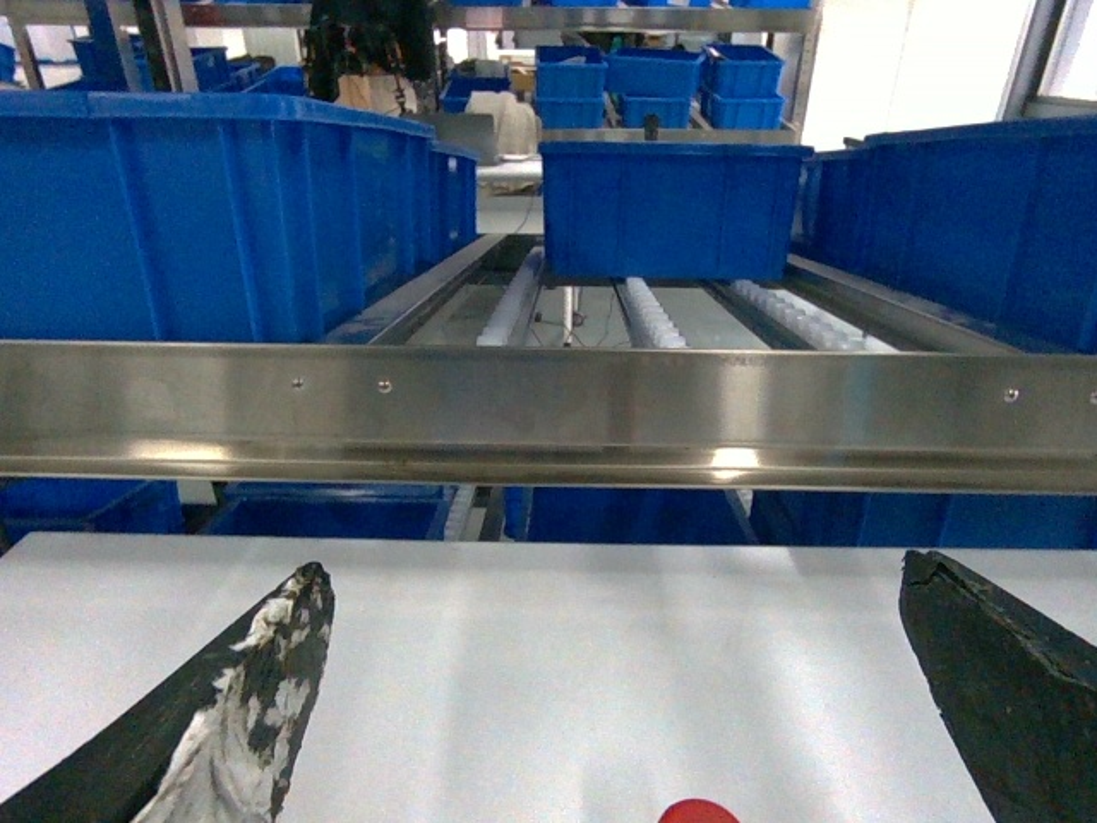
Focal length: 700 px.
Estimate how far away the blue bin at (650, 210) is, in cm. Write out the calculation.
Real size ≈ 31.4 cm
Edge pixels: (546, 208), (793, 213)
Size in the image = √((793 - 546)² + (213 - 208)²) = 247 px
Depth = focal length × real size / size in the image = 700 × 31.4 / 247 = 89.0 cm
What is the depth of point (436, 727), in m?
0.40
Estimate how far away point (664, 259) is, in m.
0.90
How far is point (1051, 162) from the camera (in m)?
0.52
